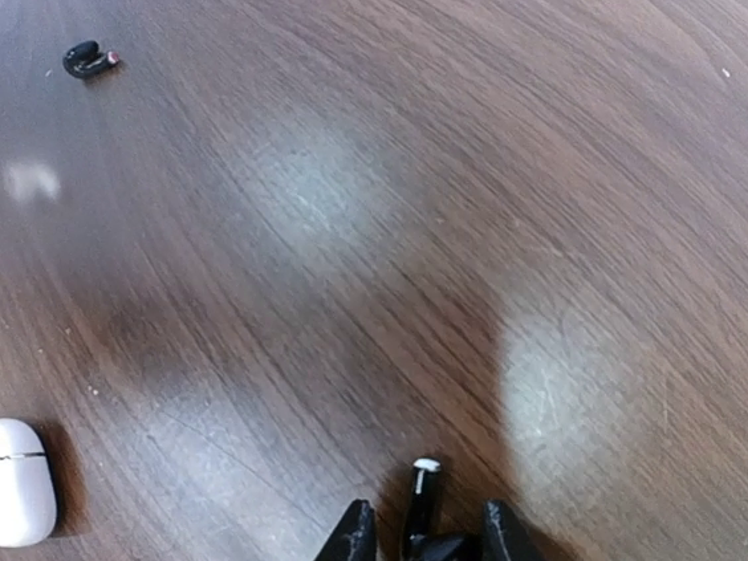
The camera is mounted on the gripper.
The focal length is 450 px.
how should u move the fingers to reach the black earbud @ <85, 62> (side, height, depth)
Report lengths in inches. left by 5.9 / up by 4.7 / forward by 4.3
